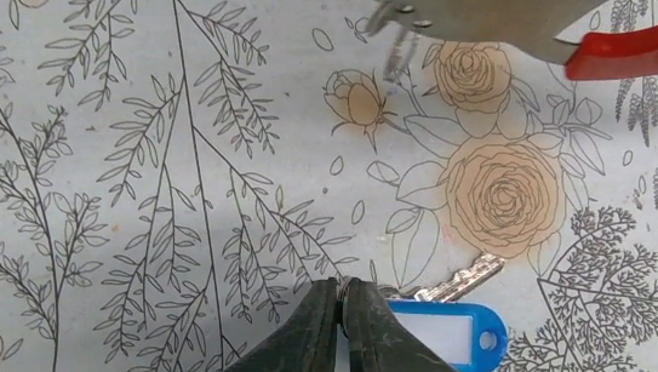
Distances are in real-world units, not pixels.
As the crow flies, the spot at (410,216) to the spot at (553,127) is 0.057 metres.
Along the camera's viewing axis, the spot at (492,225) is 0.163 metres out.
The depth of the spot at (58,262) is 0.150 metres.
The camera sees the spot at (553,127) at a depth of 0.170 metres.
